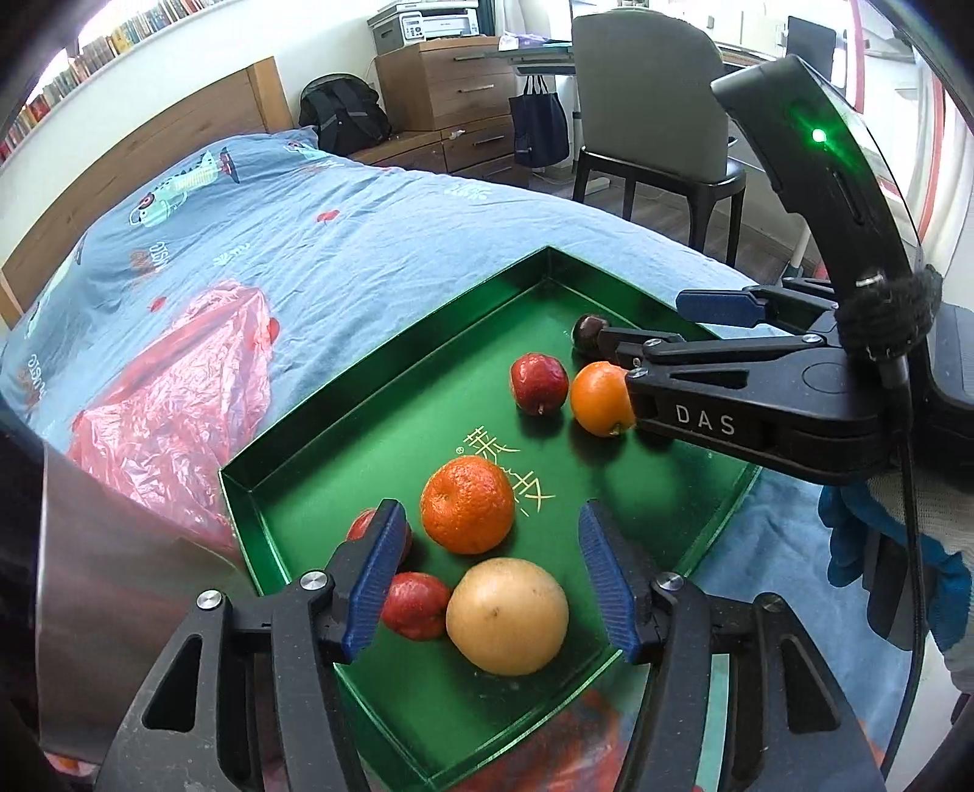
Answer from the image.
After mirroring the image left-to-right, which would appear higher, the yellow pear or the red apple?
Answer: the red apple
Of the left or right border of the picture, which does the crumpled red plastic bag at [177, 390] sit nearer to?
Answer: left
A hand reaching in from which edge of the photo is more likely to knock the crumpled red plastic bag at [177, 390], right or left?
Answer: left
